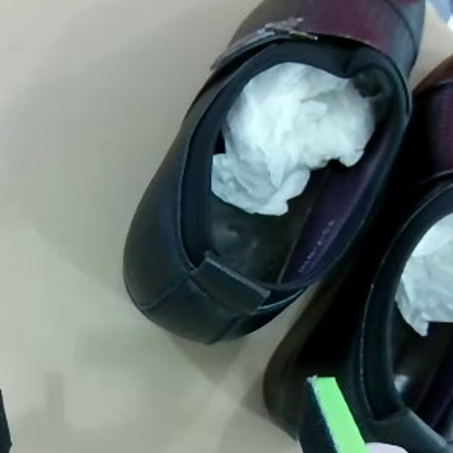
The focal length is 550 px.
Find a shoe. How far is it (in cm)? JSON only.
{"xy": [212, 271], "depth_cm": 18.4}
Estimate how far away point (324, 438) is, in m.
0.11
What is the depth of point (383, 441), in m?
0.18
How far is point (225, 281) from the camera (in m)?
0.18
